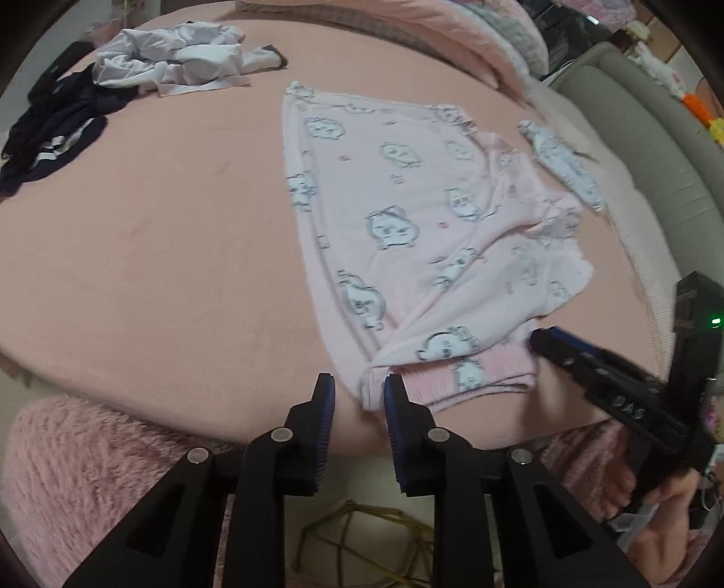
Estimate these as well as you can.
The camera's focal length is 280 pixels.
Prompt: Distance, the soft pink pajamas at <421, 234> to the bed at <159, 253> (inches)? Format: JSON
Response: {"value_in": 7.7}

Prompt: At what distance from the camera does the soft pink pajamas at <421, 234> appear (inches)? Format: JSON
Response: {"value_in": 8.2}

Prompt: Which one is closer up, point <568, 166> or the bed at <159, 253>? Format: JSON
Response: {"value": "bed at <159, 253>"}

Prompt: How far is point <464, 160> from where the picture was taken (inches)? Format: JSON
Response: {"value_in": 11.1}

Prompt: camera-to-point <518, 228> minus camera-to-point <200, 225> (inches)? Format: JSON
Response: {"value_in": 3.1}

